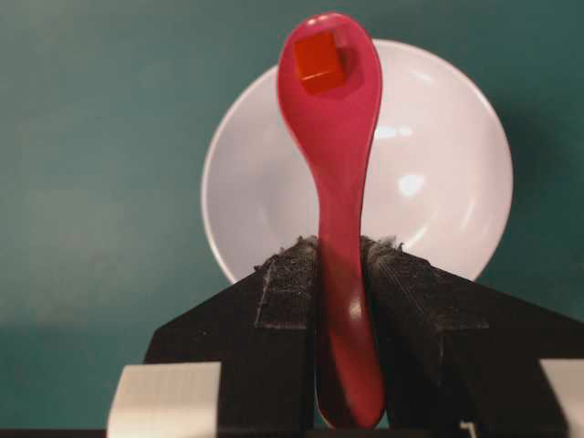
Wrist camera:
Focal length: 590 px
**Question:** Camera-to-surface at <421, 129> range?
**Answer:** 32 centimeters

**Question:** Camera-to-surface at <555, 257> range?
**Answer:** 32 centimeters

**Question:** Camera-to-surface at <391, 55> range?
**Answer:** 30 centimeters

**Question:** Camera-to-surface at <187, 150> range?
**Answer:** 39 centimeters

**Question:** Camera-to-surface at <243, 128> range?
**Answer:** 32 centimeters

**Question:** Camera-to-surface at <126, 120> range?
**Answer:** 41 centimeters

